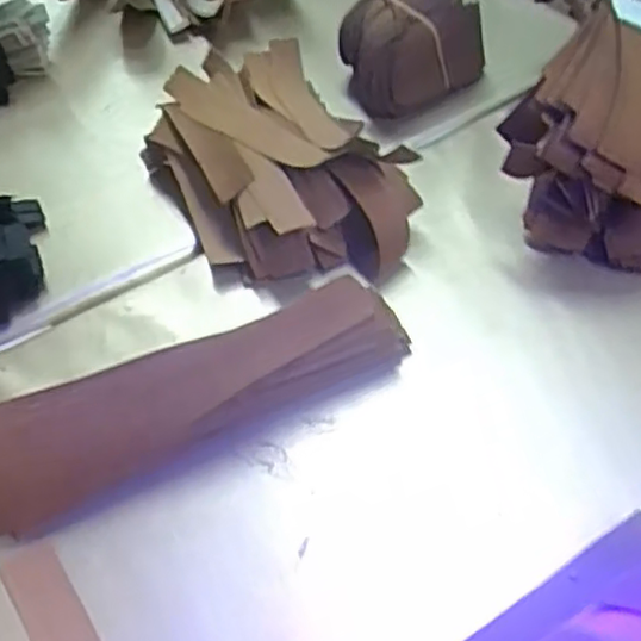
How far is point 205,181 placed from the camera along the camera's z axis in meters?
0.39

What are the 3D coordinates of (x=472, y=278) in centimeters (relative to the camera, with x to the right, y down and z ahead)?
(6.6, -1.8, 35.8)

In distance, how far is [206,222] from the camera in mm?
381

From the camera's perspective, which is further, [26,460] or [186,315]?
[186,315]

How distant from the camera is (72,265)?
40.0 centimetres

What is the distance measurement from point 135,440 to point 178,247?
12.5 centimetres

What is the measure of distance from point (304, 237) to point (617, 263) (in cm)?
13.4

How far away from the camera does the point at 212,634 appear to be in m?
0.28

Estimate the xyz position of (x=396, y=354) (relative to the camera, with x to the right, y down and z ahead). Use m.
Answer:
(0.030, 0.014, 0.334)

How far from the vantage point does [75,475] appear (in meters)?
0.30

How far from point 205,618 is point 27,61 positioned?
1.159ft

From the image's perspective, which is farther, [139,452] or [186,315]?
[186,315]

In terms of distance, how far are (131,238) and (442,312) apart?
6.31 inches

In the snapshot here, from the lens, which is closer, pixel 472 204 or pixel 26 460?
pixel 26 460

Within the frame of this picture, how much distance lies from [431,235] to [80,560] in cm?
20.4

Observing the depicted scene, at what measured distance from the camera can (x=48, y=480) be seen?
29.7cm

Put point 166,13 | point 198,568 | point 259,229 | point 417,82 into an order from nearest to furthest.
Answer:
1. point 198,568
2. point 259,229
3. point 417,82
4. point 166,13

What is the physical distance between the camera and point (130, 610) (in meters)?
0.28

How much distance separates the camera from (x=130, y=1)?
0.52 m

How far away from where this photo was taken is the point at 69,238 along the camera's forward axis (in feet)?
1.36

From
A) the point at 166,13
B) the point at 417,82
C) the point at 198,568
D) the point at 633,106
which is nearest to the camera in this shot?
the point at 198,568

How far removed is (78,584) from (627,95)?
27.5 cm

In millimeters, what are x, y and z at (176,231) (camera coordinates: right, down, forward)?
(-71, -44, 408)
